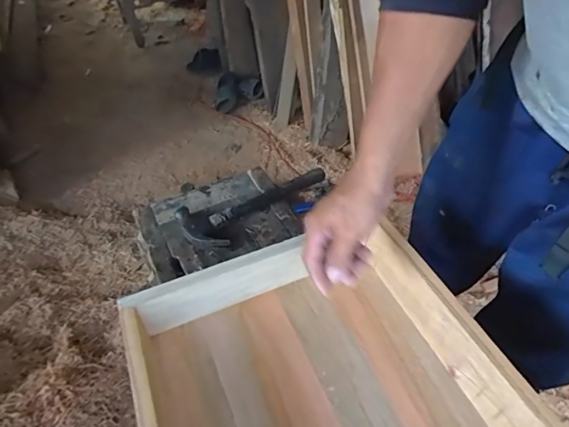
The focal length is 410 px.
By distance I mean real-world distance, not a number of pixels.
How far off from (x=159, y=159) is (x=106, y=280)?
592 millimetres

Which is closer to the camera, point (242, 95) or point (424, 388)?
point (424, 388)

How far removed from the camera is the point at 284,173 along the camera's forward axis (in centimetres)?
147.5

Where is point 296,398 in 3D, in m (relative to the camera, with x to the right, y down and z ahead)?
(0.014, 0.221, 0.485)

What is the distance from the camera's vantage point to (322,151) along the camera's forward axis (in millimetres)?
1525

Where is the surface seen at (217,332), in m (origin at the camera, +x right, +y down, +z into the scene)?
(-0.091, 0.162, 0.553)

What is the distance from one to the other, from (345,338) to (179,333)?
0.226m

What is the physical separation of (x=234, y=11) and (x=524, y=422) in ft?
5.893

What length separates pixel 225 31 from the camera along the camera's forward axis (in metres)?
1.787

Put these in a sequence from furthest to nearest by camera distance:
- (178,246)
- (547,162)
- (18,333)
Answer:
(18,333), (178,246), (547,162)

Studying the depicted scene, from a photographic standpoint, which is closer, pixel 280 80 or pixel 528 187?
pixel 528 187

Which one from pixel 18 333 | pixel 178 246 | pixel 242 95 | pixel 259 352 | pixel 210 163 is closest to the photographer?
pixel 259 352

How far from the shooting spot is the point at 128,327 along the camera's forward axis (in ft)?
1.533

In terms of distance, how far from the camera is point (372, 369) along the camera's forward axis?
514 mm

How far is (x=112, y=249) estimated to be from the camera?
118.7cm

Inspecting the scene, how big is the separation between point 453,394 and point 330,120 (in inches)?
46.06

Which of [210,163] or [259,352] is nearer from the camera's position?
[259,352]

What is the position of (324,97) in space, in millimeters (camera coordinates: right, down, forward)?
(143, -421, 1474)

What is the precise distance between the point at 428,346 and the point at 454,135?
295 mm

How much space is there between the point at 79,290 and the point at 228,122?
902 mm

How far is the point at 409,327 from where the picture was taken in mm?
547

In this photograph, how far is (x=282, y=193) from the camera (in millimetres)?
753

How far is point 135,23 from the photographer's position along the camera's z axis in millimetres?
2542
